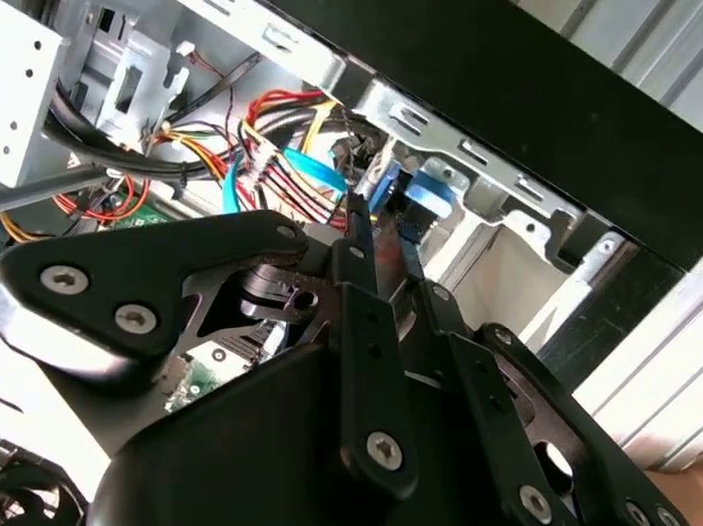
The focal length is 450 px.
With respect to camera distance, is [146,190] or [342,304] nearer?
[342,304]

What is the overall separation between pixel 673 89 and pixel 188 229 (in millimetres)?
325

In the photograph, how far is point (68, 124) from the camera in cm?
20.7

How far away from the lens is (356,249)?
0.401ft

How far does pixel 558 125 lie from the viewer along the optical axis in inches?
5.32

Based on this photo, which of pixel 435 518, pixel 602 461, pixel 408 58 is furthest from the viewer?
pixel 408 58

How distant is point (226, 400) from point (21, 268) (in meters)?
0.036

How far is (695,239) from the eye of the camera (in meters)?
0.143

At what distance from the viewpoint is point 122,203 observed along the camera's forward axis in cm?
31.9

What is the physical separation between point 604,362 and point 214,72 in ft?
0.914

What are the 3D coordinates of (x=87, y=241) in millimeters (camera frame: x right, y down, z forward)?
(-45, -4, 76)

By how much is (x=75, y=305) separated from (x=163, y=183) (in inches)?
10.89

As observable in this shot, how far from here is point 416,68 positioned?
0.436ft

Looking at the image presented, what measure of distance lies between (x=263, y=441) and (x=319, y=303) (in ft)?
0.152

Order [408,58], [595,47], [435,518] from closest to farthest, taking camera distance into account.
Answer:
[435,518]
[408,58]
[595,47]

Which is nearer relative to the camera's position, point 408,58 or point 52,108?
point 408,58

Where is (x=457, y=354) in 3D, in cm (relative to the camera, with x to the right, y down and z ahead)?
(2.2, 1.9, 9.5)

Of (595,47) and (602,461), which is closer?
(602,461)

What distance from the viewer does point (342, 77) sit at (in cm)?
14.1

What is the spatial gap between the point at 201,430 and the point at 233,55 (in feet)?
0.938

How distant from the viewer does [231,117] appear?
0.304m

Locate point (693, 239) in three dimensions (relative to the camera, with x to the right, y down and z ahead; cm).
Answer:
(10.9, -0.7, 14.3)

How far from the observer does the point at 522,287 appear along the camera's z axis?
8.79 inches
